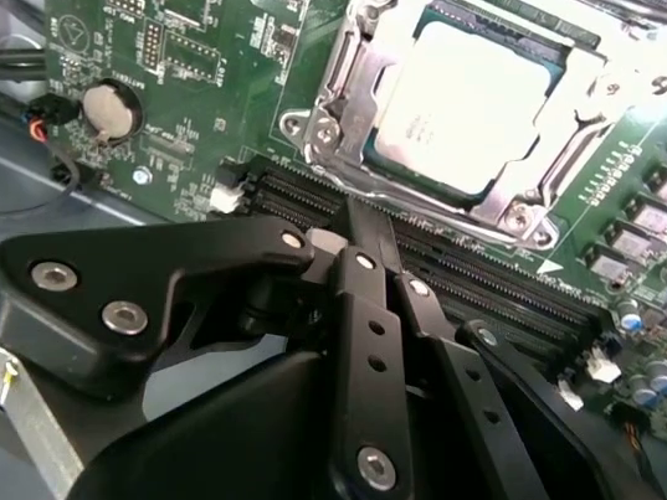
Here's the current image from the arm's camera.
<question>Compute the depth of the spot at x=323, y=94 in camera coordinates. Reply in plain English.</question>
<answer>About 6.2 in.</answer>
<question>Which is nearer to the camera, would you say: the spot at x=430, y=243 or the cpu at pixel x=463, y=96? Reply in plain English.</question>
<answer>That's the cpu at pixel x=463, y=96.</answer>
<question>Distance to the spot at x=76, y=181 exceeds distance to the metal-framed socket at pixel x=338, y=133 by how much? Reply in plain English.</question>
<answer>Looks like 1.1 in.</answer>
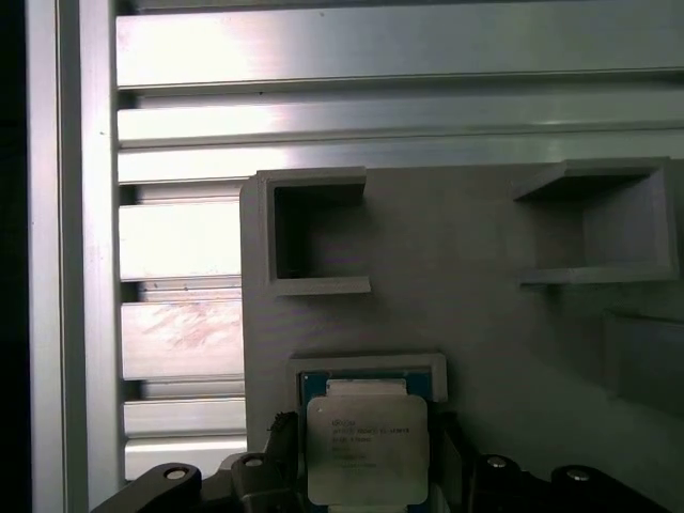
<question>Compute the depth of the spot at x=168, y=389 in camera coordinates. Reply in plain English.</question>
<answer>About 6.8 in.</answer>
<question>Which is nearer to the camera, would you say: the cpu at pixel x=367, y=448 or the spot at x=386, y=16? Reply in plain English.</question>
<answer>That's the cpu at pixel x=367, y=448.</answer>
